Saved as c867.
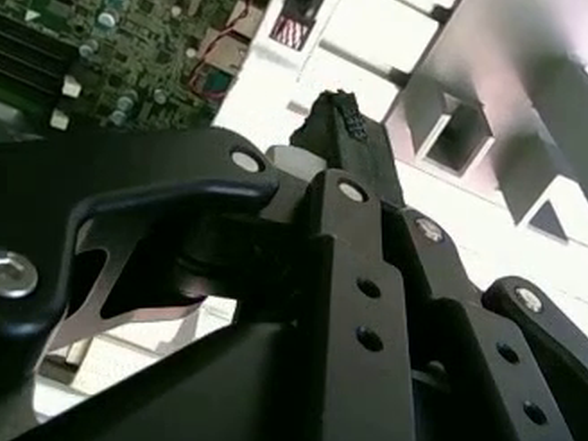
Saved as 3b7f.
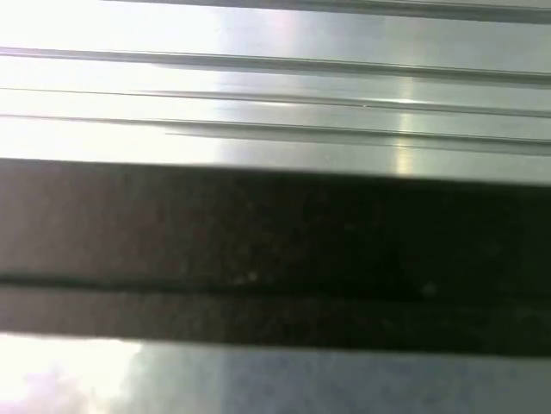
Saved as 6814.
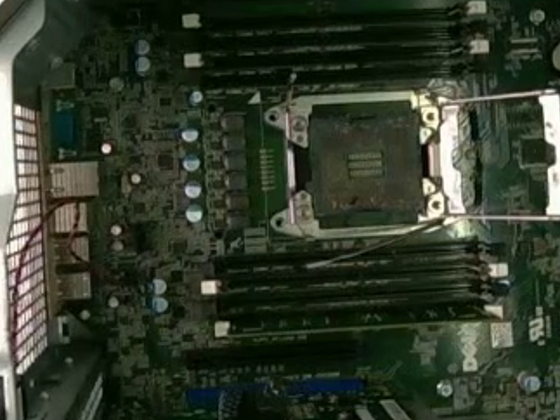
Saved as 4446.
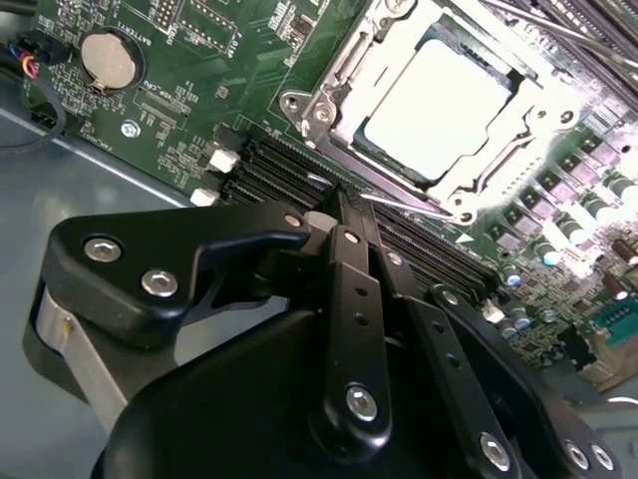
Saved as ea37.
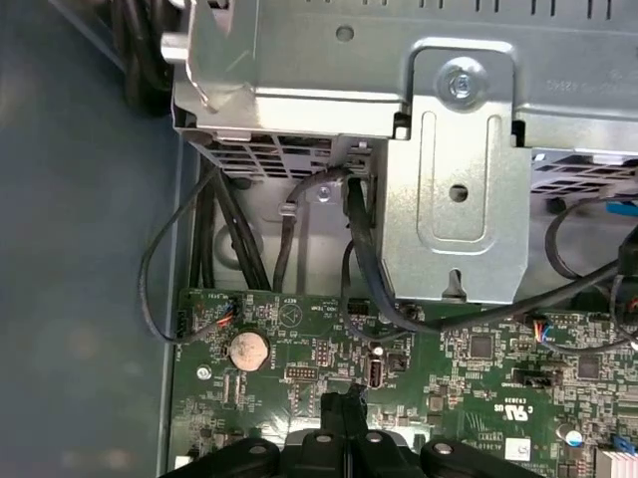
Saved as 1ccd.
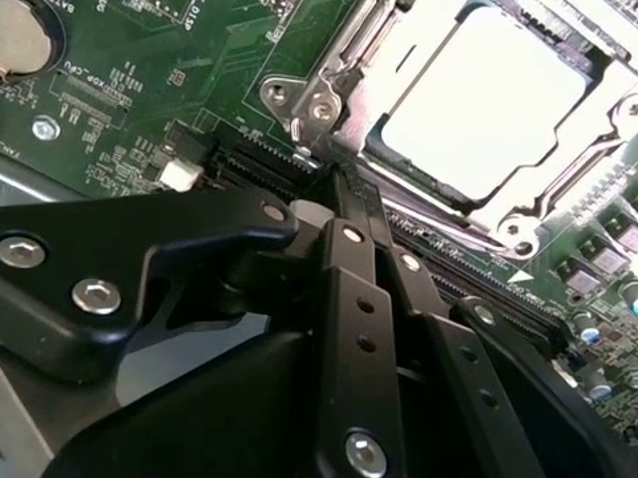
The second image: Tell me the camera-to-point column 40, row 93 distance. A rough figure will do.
8 inches
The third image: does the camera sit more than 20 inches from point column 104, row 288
nope
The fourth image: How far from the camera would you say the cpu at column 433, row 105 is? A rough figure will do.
6 inches
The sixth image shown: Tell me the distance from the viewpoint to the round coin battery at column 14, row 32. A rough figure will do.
5 inches
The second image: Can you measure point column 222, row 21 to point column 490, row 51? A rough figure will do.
6 inches
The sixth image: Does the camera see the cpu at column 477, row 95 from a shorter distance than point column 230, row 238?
nope
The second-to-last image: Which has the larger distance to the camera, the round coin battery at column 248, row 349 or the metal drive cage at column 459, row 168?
the round coin battery
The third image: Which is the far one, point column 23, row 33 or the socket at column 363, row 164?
the socket at column 363, row 164
